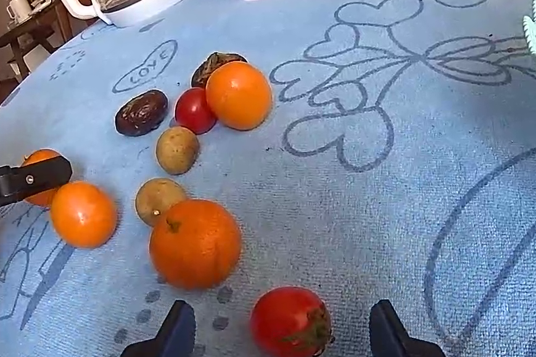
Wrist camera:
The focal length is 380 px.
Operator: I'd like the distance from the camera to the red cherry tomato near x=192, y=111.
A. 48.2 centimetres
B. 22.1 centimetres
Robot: B. 22.1 centimetres
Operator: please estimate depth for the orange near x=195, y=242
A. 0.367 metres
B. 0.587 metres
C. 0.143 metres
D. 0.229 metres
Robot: C. 0.143 metres
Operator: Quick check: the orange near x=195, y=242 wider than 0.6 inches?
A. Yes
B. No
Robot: A. Yes
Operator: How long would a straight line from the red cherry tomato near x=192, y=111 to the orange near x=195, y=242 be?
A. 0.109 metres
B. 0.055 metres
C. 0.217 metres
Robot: A. 0.109 metres
